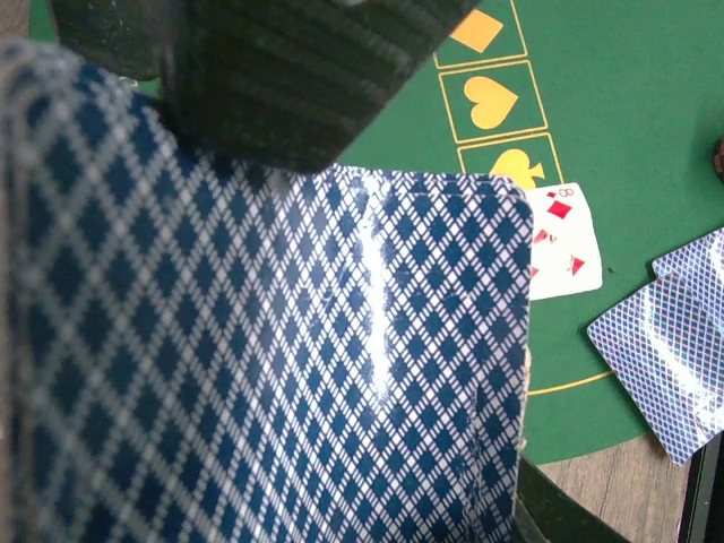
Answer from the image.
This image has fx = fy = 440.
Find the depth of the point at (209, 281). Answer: About 1.6in.
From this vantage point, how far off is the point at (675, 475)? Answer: About 9.2in.
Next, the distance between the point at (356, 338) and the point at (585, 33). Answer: About 11.3in.
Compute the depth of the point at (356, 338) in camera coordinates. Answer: About 2.2in.
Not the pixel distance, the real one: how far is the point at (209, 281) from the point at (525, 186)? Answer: About 9.2in.
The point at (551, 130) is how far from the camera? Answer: About 9.9in.
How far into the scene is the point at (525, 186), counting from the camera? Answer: About 9.7in.
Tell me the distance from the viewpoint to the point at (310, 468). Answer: About 2.2in.
